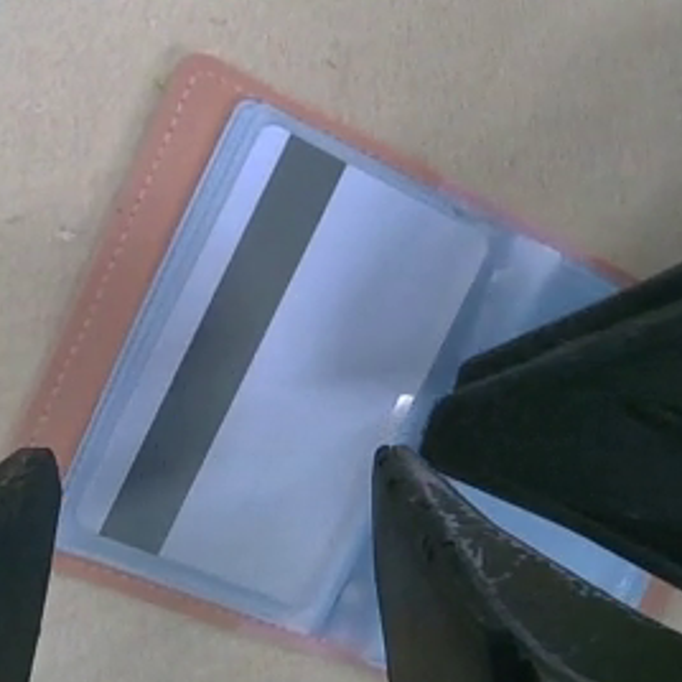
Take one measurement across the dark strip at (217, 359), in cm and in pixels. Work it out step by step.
Physical size ≈ 8.9 cm
Edges: (128, 544), (317, 152)
Size in the image = sqrt((317 - 128)^2 + (544 - 152)^2) = 435 px
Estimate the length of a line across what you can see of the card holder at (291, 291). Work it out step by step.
Physical size ≈ 10.4 cm
Edges: (175, 604), (404, 162)
Size in the image = sqrt((404 - 175)^2 + (604 - 162)^2) = 498 px
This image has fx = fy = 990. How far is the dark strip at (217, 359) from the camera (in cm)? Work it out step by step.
Depth = focal length * physical size / size in the image = 990 * 8.9 / 435 = 20.3 cm
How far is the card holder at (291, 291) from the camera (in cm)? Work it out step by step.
Depth = focal length * physical size / size in the image = 990 * 10.4 / 498 = 20.7 cm
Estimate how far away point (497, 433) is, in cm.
16.8
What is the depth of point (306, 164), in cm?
20.1
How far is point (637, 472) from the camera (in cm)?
15.9
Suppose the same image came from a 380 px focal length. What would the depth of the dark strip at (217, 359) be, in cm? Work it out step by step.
Depth = focal length * physical size / size in the image = 380 * 8.9 / 435 = 7.8 cm
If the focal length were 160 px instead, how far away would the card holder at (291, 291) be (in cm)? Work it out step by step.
Depth = focal length * physical size / size in the image = 160 * 10.4 / 498 = 3.3 cm
